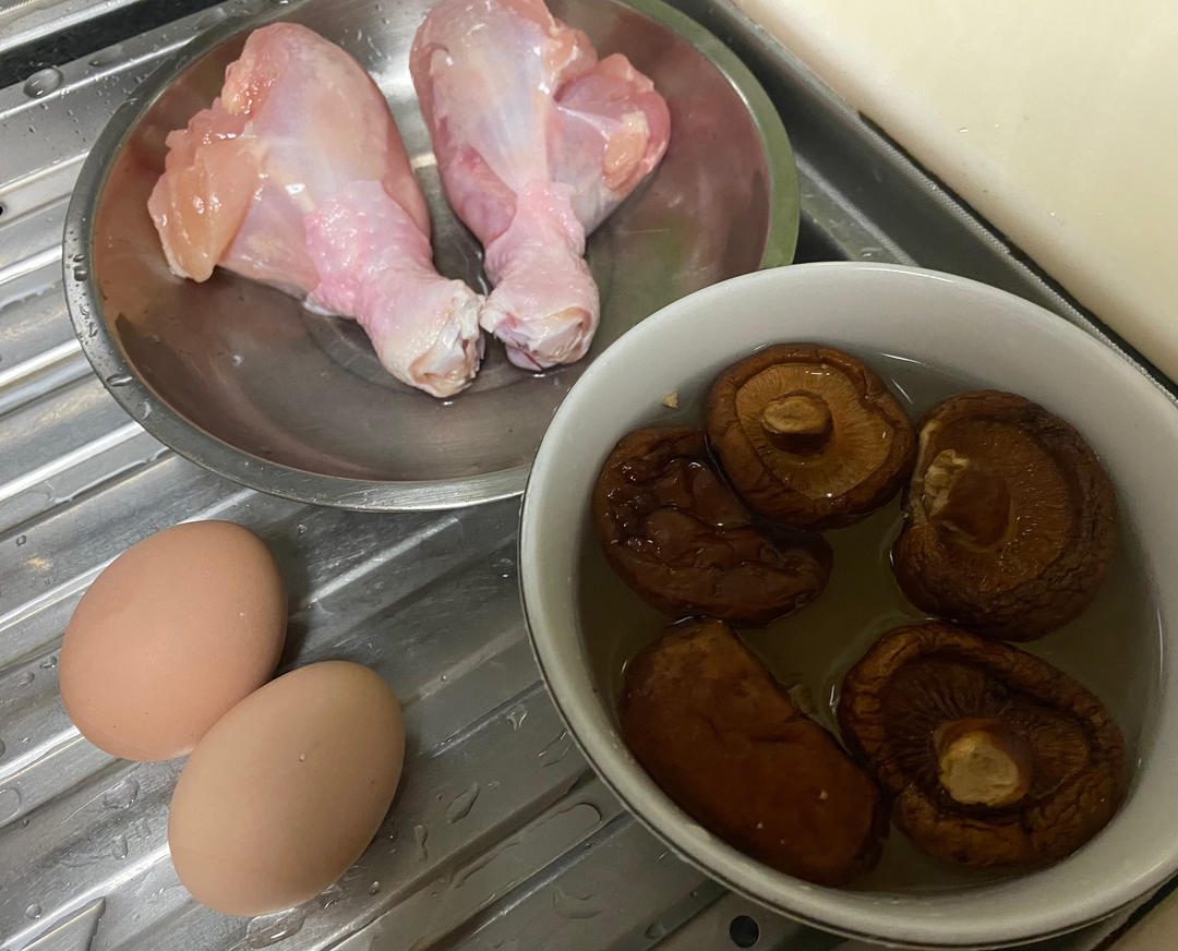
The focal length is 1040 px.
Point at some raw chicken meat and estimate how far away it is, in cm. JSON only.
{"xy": [317, 204], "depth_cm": 27.3}
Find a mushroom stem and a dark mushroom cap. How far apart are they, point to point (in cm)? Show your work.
Mushroom stem: pixel (968, 498), depth: about 18.7 cm
Dark mushroom cap: pixel (983, 746), depth: about 16.7 cm
Difference in the image plane: about 4.0 cm
Depth difference = 18.7 - 16.7 = 2.0 cm
Total distance = sqrt(difference in the image plane^2 + depth difference^2) = sqrt(4.0^2 + 2.0^2) = 4.5 cm
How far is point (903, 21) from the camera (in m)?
0.263
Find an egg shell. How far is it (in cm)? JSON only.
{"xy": [288, 789], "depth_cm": 21.2}
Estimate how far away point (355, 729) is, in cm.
22.0
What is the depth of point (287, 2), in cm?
30.0
